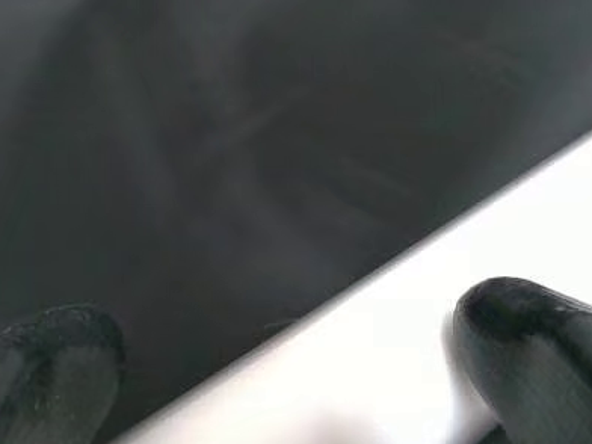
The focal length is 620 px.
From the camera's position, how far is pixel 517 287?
9.6 centimetres

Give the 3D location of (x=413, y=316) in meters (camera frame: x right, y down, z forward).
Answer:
(0.021, 0.017, 0.115)

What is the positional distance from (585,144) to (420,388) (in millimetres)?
78

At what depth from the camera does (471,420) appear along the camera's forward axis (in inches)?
4.14

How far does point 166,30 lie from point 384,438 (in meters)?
0.128

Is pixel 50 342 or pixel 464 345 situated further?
pixel 464 345

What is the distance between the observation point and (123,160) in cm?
14.6

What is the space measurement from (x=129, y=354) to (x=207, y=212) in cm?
4.0

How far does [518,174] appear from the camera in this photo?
0.165 meters

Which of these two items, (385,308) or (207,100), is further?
(207,100)

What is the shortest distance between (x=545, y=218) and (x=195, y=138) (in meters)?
0.083

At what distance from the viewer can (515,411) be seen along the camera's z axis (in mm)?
90

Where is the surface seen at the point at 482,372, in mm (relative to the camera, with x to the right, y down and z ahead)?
(29, 24, 100)

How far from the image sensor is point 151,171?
14.7 centimetres

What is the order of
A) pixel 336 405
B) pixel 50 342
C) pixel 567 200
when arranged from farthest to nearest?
pixel 567 200
pixel 336 405
pixel 50 342

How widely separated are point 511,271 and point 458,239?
12mm

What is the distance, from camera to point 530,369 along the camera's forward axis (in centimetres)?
8.5

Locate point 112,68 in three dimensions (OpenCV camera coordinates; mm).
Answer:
(-50, -42, 164)

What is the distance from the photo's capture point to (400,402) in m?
0.104

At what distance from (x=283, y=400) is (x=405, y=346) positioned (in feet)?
0.079

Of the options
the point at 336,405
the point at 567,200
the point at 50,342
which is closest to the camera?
the point at 50,342

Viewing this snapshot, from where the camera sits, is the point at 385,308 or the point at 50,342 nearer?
the point at 50,342

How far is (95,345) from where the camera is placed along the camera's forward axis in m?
0.086
